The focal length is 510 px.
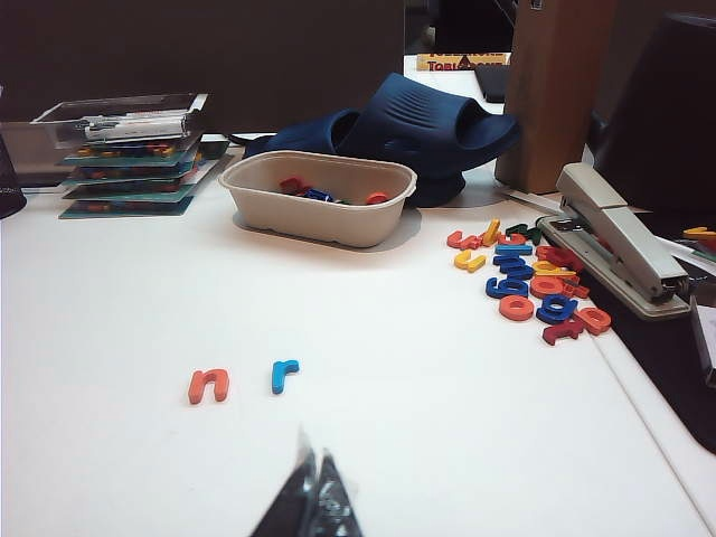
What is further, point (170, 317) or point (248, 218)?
point (248, 218)

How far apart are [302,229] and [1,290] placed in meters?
0.251

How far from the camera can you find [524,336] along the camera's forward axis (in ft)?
1.160

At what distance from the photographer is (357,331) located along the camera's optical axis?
36.1cm

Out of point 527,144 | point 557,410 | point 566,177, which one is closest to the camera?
point 557,410

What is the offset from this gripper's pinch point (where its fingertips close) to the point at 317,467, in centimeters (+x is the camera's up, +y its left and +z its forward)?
(-6.7, 1.6, 17.0)

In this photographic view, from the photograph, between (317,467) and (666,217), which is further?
(666,217)

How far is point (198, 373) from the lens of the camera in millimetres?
320

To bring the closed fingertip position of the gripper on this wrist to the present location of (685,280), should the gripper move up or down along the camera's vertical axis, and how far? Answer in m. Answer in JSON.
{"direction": "up", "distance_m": 0.028}

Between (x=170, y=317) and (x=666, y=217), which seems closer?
(x=170, y=317)

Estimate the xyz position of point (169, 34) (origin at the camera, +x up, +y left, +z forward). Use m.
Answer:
(0.291, 0.244, 0.640)

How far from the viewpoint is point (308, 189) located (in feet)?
1.810

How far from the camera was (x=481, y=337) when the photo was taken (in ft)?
1.159

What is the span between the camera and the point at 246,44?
0.649 metres

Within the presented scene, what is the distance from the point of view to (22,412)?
303mm

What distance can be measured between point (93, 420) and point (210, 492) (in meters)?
0.094

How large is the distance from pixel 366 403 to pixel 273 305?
124 mm

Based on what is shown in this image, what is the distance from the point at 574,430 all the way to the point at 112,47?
0.675 metres

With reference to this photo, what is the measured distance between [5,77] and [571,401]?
0.763m

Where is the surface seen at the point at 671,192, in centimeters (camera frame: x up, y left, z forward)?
(7.4, -30.6, 50.9)

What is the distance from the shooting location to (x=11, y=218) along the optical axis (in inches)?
21.21

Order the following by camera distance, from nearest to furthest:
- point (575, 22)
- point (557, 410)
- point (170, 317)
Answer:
point (557, 410) → point (170, 317) → point (575, 22)

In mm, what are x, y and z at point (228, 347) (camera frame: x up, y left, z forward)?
(-55, 93, 349)

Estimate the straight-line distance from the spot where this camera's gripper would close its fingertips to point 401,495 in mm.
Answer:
175

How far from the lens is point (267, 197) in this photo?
45.9 centimetres

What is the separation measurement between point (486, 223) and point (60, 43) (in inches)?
22.53

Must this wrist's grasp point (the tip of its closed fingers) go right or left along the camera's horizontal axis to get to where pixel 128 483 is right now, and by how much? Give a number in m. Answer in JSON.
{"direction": "left", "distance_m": 0.111}
